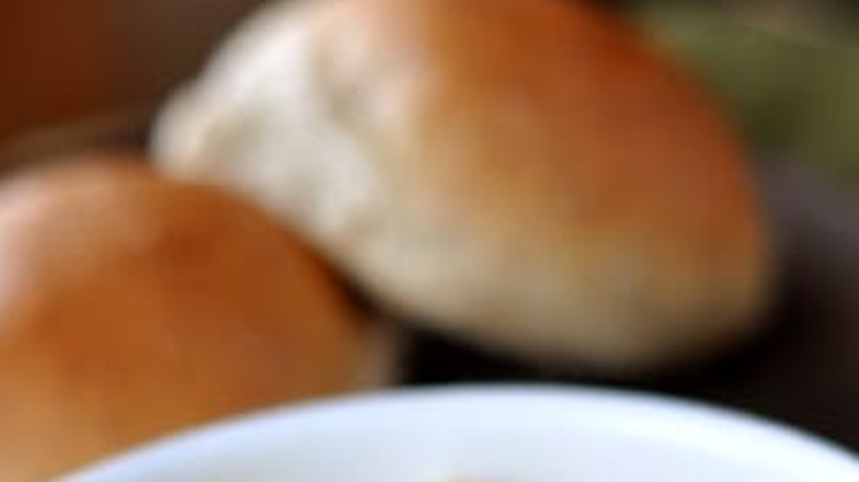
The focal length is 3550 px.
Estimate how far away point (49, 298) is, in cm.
52.7
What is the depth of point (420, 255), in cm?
56.4
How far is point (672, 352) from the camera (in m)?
0.578
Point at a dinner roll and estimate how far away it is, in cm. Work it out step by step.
Location: (489, 161)
Edge pixels: (221, 52), (769, 275)
Size in the image = sqrt((769 - 221)**2 + (275 - 52)**2) = 592 px
Physical size ~ 9.5 cm
Distance = focal length * physical size / size in the image = 3550 * 9.5 / 592 = 57.0 cm
